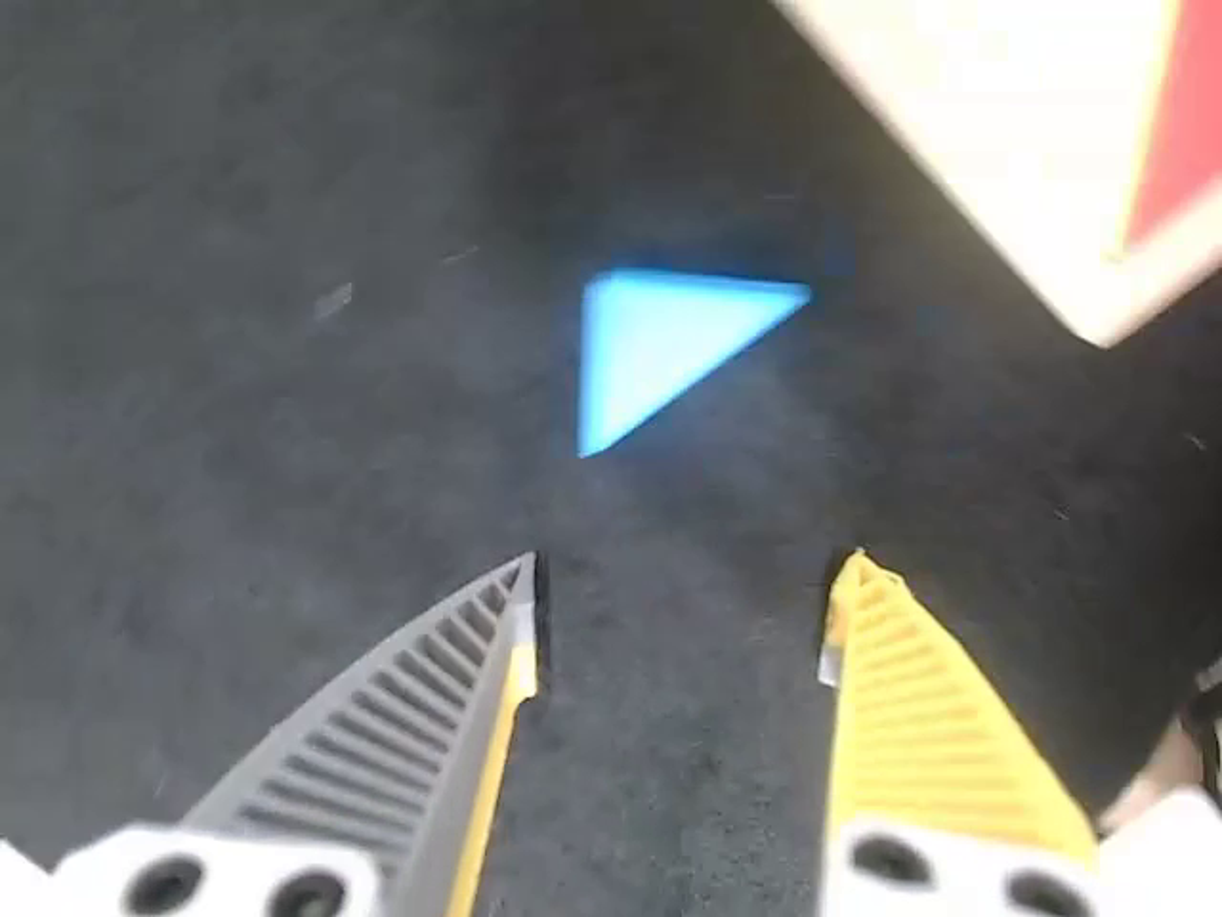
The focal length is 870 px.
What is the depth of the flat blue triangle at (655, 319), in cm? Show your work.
Actual size ≈ 2.6 cm
Endpoints: (619, 269), (700, 380)
Apparent size = √((700 − 619)² + (380 − 269)²) = 137 px
Depth = focal length × actual size ÷ apparent size = 870 × 2.6 ÷ 137 = 16.5 cm
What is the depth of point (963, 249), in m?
0.155
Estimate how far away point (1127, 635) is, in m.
0.183
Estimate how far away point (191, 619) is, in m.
0.198
